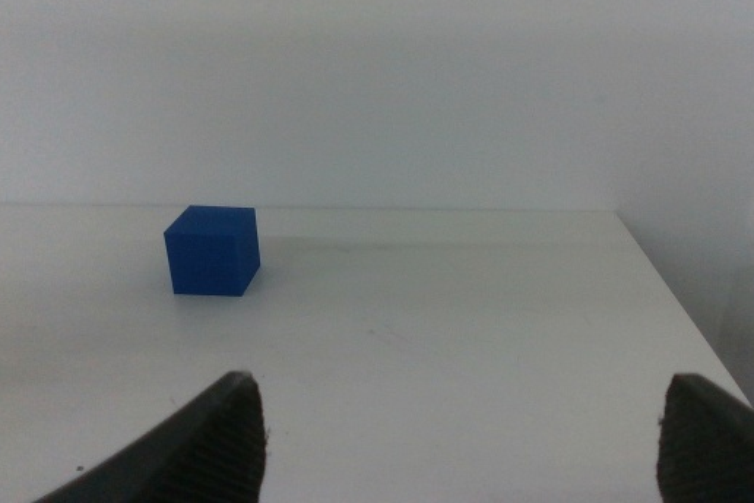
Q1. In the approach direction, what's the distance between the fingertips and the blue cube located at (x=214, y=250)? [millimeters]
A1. 347

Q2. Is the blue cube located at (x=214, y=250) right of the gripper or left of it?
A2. left

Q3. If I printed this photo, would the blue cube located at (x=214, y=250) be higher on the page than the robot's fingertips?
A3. yes

